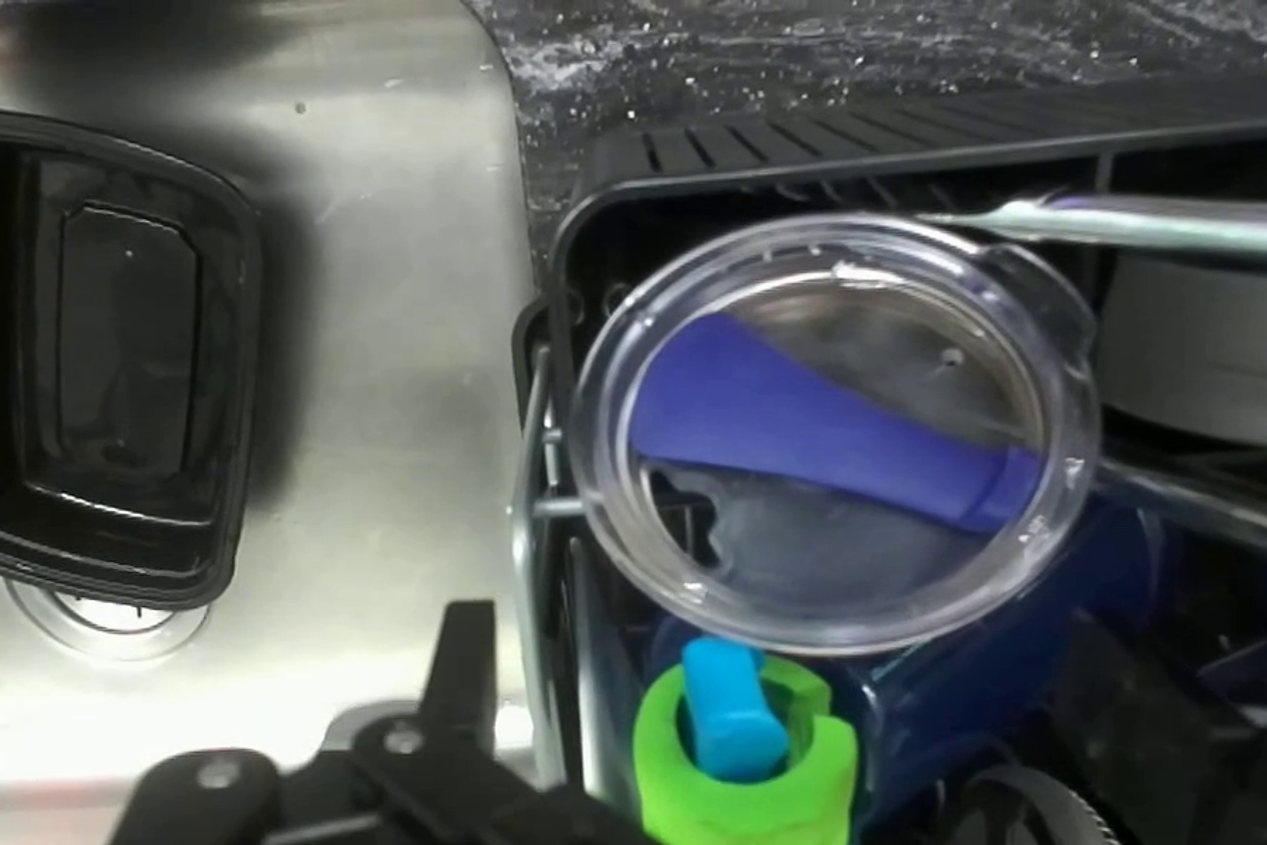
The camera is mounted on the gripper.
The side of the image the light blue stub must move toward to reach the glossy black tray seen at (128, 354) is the left.
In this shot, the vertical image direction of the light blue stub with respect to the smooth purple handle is down.
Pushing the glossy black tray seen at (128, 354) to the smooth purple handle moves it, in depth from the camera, closer
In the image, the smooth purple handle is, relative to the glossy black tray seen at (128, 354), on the right.
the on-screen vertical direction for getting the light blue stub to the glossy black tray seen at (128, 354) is up
